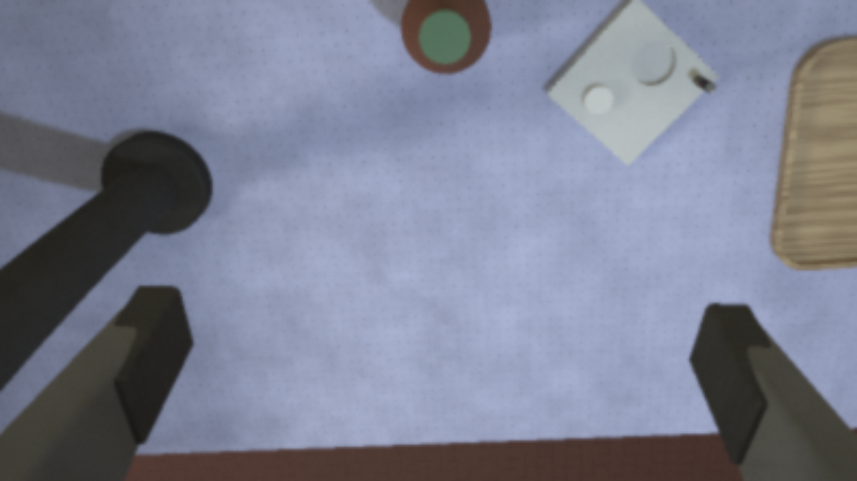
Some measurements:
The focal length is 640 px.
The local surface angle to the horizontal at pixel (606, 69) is 0°.
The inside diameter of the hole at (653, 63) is 3 centimeters.
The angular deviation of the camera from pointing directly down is 26°.
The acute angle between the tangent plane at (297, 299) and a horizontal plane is 0°.
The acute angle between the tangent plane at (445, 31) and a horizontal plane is 0°.
